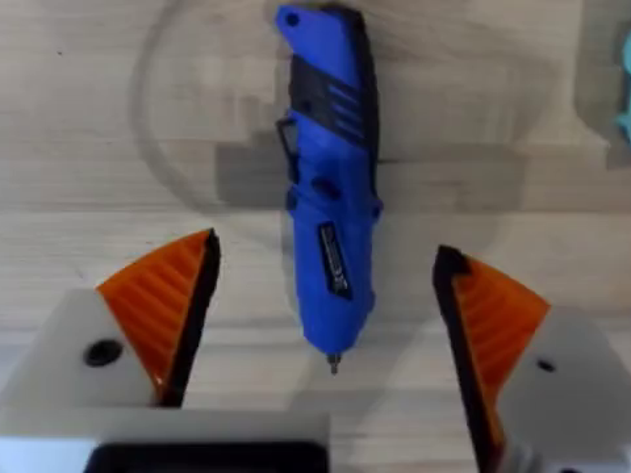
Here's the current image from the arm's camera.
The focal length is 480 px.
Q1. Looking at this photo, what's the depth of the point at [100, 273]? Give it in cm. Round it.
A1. About 32 cm

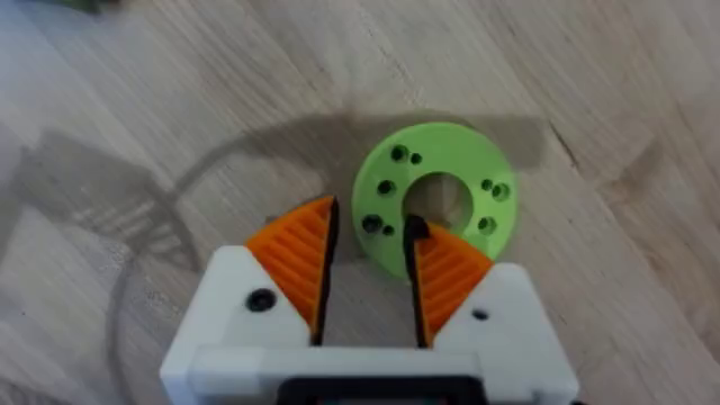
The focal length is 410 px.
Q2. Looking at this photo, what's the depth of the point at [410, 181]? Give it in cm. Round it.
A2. About 20 cm

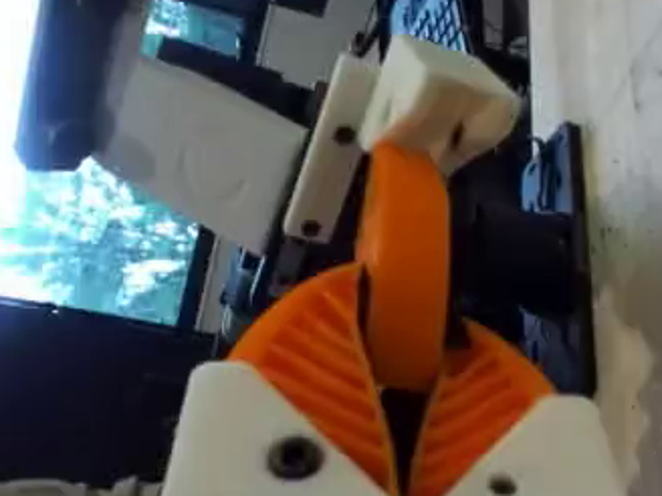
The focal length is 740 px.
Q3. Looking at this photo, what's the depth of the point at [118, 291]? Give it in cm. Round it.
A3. About 283 cm

